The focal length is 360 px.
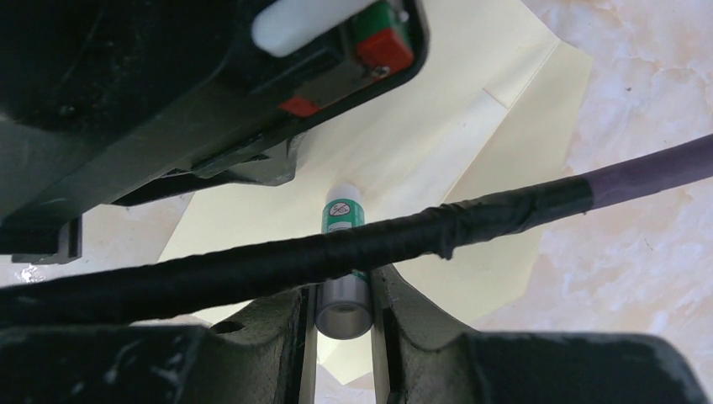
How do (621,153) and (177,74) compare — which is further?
(621,153)

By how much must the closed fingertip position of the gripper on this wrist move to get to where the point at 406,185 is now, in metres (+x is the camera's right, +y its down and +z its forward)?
(0.030, -0.030, 0.040)

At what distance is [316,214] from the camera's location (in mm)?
186

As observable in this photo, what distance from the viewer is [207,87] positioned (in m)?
0.042

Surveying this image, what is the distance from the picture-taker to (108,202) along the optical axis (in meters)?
0.069

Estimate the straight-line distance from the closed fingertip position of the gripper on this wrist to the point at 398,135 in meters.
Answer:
0.066

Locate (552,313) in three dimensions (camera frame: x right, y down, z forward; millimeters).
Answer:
(130, 72, 239)

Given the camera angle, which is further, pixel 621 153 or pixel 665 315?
pixel 665 315

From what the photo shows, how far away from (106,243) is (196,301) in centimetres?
15.0

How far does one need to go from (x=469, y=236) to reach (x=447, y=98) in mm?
123

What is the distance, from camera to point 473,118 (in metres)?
0.182

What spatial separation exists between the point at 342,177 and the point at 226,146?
0.395 ft

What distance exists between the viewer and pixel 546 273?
225mm

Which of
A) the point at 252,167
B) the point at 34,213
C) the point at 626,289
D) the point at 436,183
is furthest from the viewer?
the point at 626,289

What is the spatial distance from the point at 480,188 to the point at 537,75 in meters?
0.062

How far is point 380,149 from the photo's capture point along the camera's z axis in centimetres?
18.0

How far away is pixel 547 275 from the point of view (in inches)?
8.91

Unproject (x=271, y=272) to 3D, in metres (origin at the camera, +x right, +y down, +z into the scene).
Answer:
(-0.015, 0.012, 0.062)

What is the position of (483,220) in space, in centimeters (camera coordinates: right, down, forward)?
(2.4, 0.3, 6.9)

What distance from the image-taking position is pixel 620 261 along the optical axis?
0.760ft

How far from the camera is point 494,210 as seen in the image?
7.0 cm

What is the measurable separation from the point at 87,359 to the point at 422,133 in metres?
0.166

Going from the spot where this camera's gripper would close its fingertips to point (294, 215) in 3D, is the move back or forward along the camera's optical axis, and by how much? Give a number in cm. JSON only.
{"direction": "forward", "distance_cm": 3.6}

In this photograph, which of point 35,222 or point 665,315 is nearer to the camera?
point 35,222

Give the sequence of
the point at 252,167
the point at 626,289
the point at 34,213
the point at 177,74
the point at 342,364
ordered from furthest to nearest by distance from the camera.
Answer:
the point at 626,289, the point at 342,364, the point at 252,167, the point at 34,213, the point at 177,74

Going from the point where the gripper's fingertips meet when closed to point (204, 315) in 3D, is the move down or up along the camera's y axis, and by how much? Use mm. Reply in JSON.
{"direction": "down", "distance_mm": 40}

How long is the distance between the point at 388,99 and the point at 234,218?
3.74 inches
